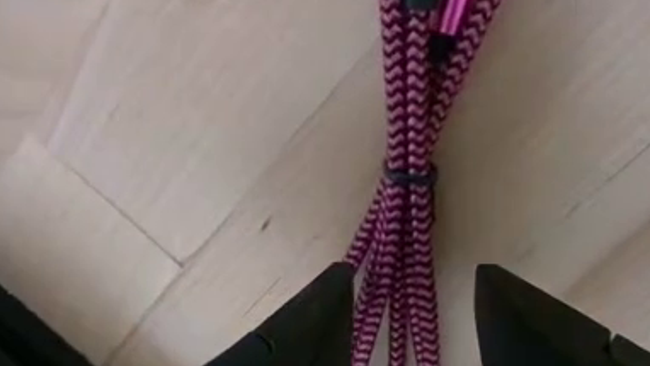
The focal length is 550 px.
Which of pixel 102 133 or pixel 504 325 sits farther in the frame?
pixel 102 133

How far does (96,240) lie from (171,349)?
28 millimetres

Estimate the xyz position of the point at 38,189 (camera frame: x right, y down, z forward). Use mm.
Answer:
(-60, 2, 121)

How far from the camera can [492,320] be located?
0.090m

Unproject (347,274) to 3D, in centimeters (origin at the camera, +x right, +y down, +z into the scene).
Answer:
(0.4, 1.6, 9.7)

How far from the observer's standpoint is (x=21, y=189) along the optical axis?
0.122 metres

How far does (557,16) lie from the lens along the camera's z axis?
87 millimetres

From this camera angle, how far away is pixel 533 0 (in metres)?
0.088

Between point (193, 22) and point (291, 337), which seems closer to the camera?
point (291, 337)

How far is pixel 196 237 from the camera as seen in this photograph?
114 millimetres

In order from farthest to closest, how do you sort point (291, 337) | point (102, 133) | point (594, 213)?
point (102, 133) > point (594, 213) > point (291, 337)

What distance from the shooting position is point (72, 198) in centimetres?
11.9

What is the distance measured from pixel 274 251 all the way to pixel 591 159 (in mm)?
61

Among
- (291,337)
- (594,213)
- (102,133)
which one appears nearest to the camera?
(291,337)

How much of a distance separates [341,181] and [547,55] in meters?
0.042

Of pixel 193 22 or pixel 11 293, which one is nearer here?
pixel 193 22

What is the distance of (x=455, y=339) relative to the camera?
10.6cm

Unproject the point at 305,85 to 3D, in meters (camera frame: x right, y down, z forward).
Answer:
(-0.003, -0.017, 0.101)

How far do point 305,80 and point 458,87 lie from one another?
2.7 centimetres

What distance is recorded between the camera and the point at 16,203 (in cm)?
12.3

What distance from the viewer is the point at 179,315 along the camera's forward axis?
11.9 cm

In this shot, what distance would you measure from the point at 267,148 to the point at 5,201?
0.203 ft
